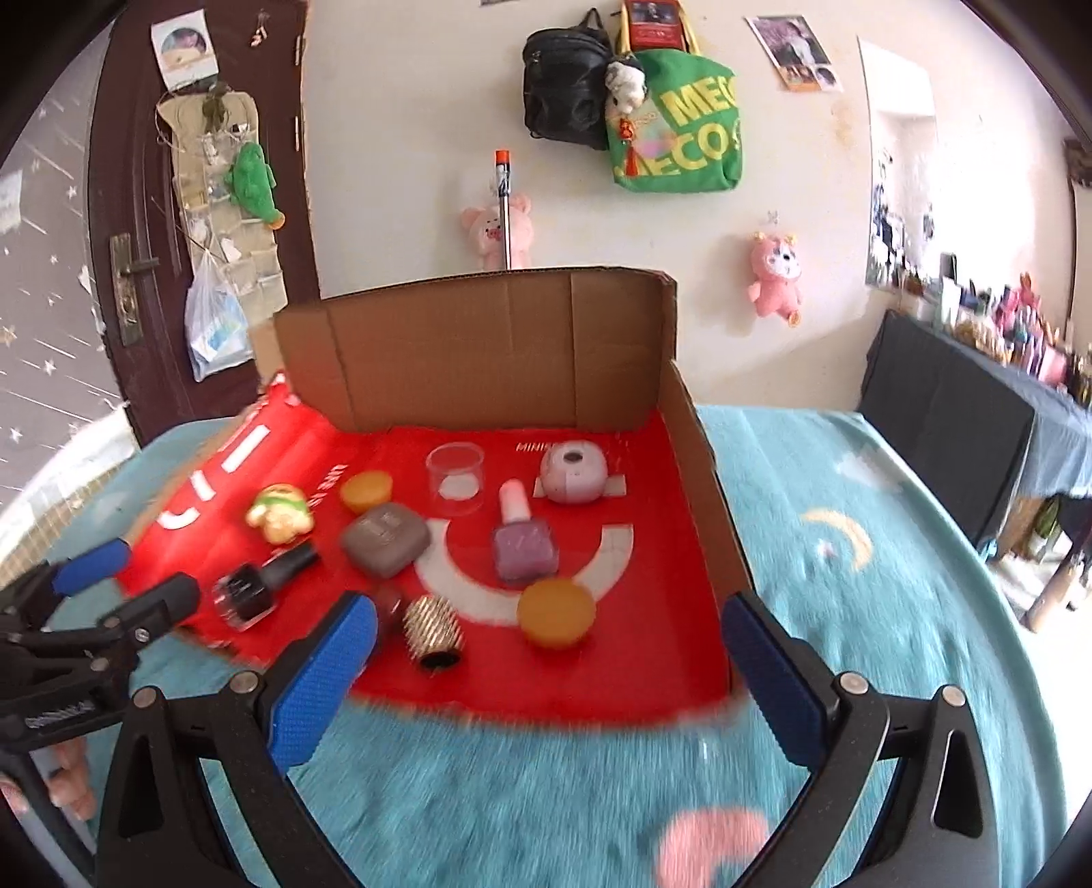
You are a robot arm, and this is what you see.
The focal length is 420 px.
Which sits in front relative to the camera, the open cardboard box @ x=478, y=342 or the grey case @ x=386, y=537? the grey case
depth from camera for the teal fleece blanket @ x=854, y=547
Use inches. around 9 inches
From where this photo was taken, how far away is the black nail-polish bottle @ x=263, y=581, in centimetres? around 20 centimetres
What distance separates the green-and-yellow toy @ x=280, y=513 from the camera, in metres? around 0.24 metres
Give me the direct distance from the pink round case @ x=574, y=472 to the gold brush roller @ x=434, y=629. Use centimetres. around 14 centimetres
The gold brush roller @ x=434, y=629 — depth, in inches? around 7 inches
